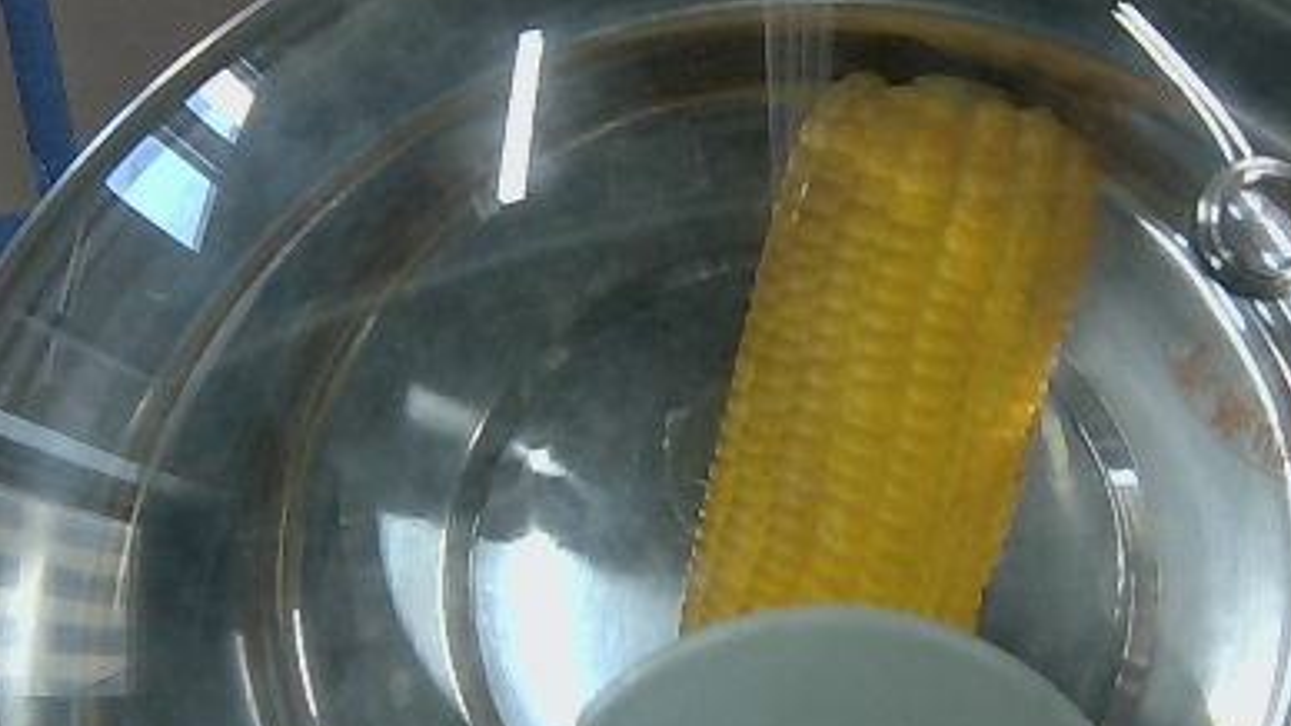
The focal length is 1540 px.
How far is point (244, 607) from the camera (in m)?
0.25
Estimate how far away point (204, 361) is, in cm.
21.3
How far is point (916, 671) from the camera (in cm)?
16.1
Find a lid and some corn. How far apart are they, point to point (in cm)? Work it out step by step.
Lid: at (237, 544), depth ≈ 24.1 cm
Corn: at (923, 348), depth ≈ 23.3 cm
Difference in the image plane ≈ 11.1 cm
Depth difference = 24.1 − 23.3 = 0.8 cm
Total distance = √(difference in the image plane² + depth difference²) = √(11.1² + 0.8²) = 11.1 cm
